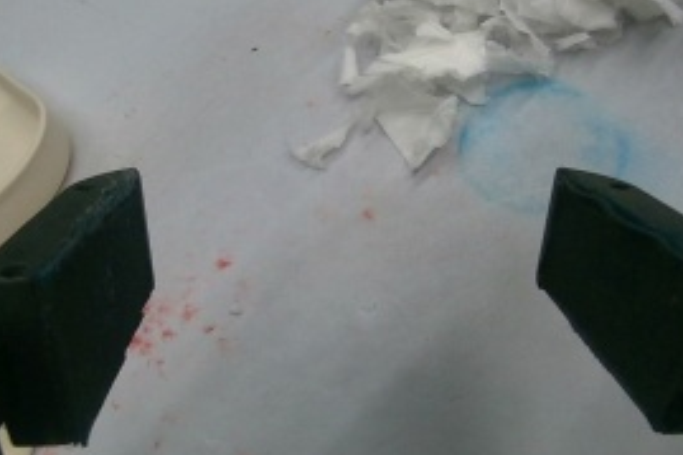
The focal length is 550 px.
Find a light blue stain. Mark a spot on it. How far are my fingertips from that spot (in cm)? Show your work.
Where the fingertips would meet: pixel (342, 215), depth ~ 10.8 cm
Light blue stain: pixel (544, 130), depth ~ 15.9 cm
Forward = object depth - fingertip depth = 15.9 - 10.8 = 5.1 cm
Right of the fingertips ~ 6.1 cm
Down from the fingertips ~ -2.7 cm
Straight-line distance = sqrt(forward**2 + right**2 + down**2) = sqrt(5.1**2 + 6.1**2 + (-2.7)**2) = 8.4 cm
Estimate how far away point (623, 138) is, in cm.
15.1
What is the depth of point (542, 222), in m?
0.145
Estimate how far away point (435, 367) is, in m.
0.133
